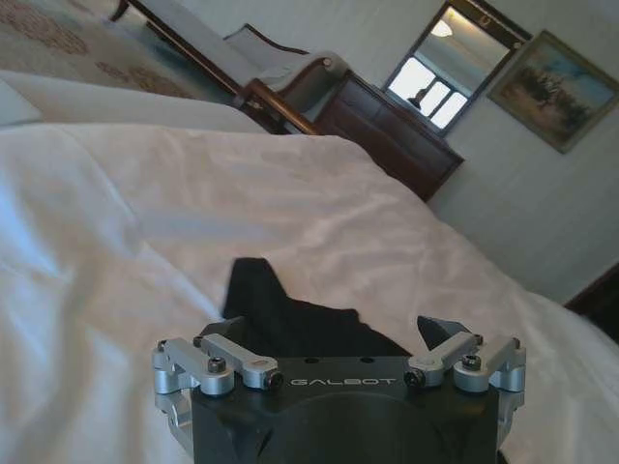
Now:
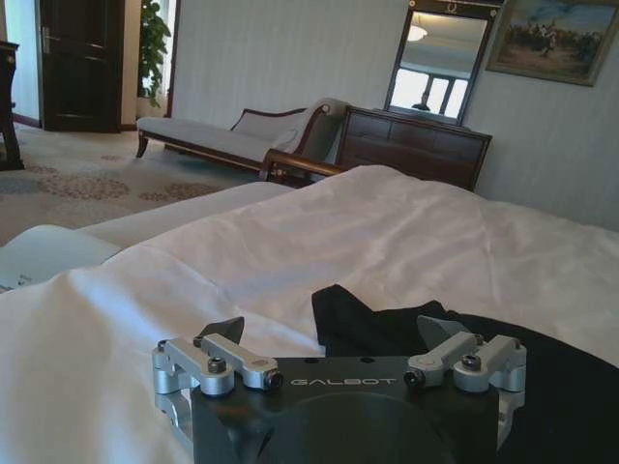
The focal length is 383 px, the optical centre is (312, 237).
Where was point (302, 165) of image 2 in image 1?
[281, 109]
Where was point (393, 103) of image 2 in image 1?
[391, 87]
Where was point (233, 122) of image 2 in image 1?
[229, 31]
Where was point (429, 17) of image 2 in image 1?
[461, 20]
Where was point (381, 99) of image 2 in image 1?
[382, 78]
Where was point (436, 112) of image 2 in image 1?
[425, 115]
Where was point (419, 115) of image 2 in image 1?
[410, 110]
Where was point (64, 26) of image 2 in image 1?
out of view
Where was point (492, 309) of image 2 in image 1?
[402, 334]
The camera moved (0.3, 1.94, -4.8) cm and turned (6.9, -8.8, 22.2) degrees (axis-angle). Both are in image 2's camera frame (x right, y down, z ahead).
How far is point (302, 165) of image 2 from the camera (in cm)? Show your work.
Match in image 1: (281, 109)
Lens distortion: small
Corrected for the turn = (281, 109) rotated by (-6.9, 8.8, -22.2) degrees = (303, 168)
Parallax in y = 168 - 165 = 3 px, too small to triangulate
Estimated depth ≈ 185.2 cm
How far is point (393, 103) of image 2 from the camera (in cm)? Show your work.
Match in image 1: (391, 87)
Lens distortion: small
Corrected for the turn = (391, 87) rotated by (-6.9, 8.8, -22.2) degrees = (394, 104)
Parallax in x = 394 - 393 = 1 px, too small to triangulate
Estimated depth ≈ 344.1 cm
